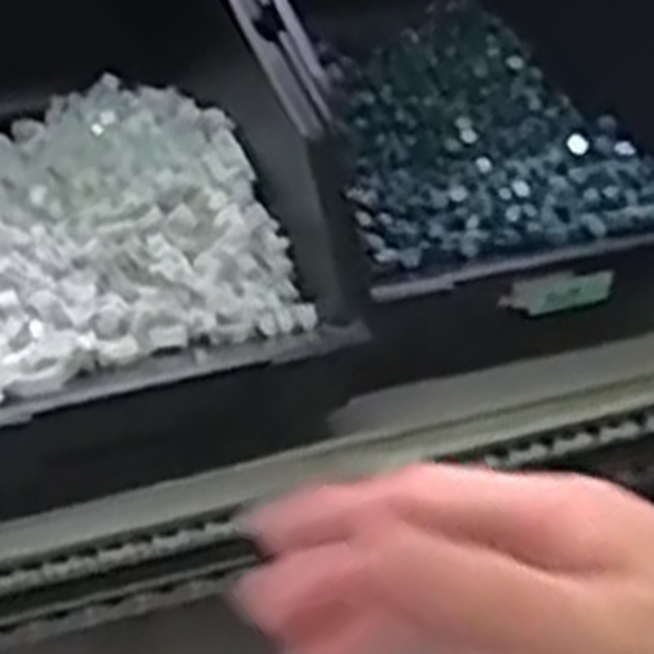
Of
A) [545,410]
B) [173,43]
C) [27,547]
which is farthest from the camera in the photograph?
[173,43]

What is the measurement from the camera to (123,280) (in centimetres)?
52.8

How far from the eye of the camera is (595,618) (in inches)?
13.20

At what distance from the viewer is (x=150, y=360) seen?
514mm

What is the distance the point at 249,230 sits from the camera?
532 millimetres

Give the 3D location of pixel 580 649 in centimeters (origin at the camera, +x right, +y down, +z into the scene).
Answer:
(5.7, 7.2, 33.7)

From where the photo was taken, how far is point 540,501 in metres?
0.360

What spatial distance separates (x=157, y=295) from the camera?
526mm

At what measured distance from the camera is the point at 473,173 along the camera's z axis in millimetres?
586

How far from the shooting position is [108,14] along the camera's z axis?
0.636m

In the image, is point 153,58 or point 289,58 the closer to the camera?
point 289,58

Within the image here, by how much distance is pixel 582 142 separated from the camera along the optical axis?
59.6 centimetres

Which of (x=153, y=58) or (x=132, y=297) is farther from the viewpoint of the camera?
(x=153, y=58)

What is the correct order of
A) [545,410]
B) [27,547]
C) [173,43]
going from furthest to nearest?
[173,43] → [545,410] → [27,547]

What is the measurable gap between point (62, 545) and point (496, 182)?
20.9cm

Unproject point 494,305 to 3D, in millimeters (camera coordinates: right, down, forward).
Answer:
(59, -8, 533)

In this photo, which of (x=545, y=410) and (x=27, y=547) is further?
(x=545, y=410)

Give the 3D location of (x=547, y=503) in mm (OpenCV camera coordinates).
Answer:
(53, 42, 359)

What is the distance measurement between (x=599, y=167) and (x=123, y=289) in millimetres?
185

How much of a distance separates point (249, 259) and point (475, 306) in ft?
0.265

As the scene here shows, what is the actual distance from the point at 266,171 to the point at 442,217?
0.228ft

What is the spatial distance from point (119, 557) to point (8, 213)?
126 millimetres

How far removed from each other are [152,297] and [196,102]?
0.334 feet
